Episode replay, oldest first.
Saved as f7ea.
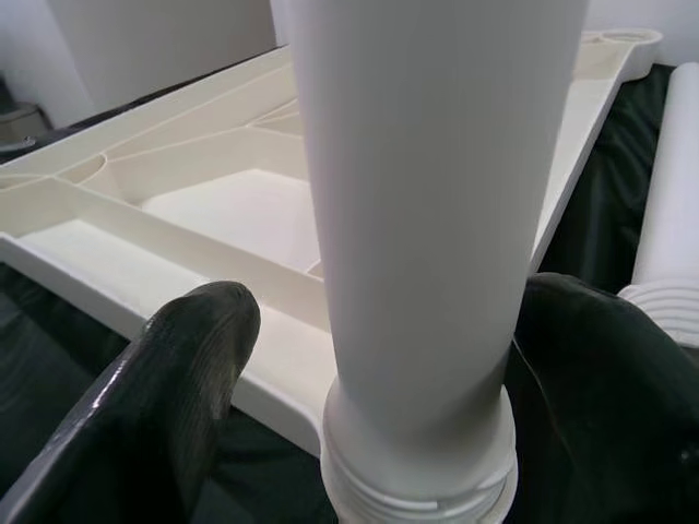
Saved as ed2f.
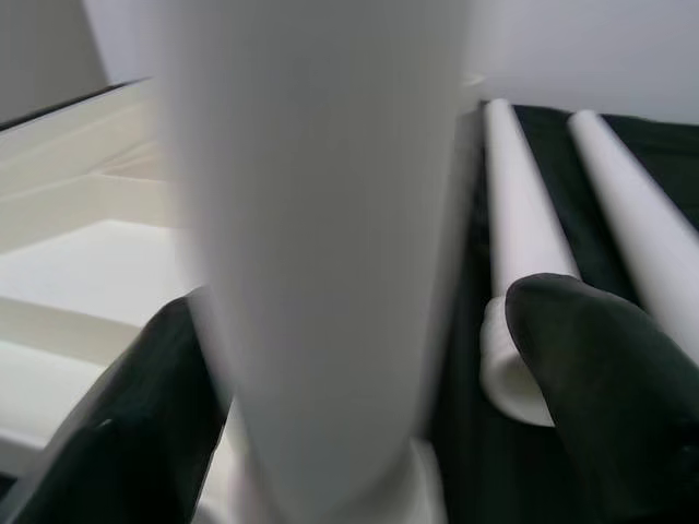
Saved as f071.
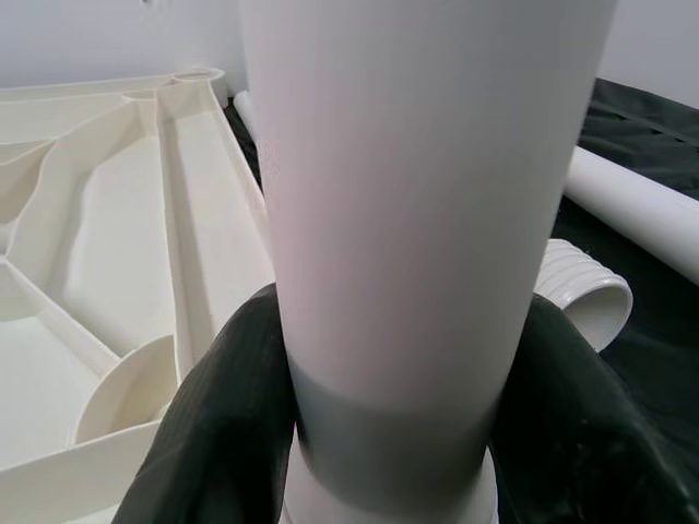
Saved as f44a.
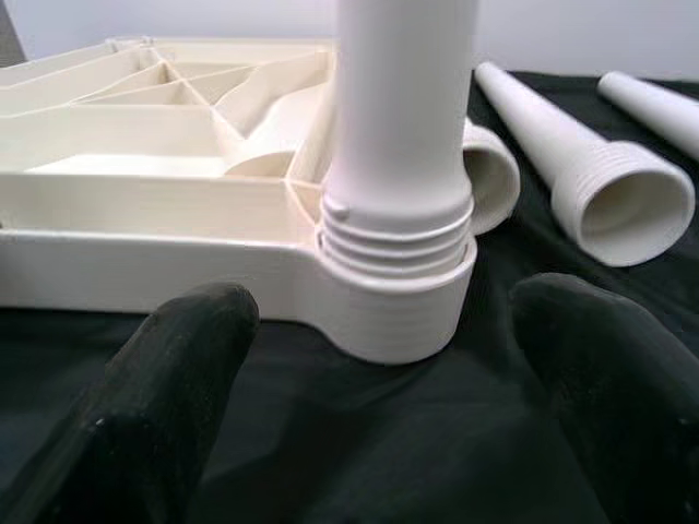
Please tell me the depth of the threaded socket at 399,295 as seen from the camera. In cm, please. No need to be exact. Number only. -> 14
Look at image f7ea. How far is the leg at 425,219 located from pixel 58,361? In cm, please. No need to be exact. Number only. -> 19
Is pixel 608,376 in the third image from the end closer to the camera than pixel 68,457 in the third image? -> Yes
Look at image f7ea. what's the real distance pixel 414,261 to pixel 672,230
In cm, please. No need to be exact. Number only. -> 19
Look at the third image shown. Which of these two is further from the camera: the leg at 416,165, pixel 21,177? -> pixel 21,177
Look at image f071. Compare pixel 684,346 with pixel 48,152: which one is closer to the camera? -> pixel 684,346
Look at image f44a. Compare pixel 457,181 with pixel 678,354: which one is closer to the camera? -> pixel 678,354
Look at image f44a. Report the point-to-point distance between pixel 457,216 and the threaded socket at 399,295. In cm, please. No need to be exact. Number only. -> 3
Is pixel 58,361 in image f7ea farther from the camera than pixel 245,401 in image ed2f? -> Yes
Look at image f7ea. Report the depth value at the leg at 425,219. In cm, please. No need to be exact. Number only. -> 6
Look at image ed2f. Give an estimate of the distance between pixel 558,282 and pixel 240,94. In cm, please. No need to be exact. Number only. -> 7
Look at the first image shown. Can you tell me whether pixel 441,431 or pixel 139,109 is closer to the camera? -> pixel 441,431
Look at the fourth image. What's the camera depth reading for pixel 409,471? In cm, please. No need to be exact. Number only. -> 13
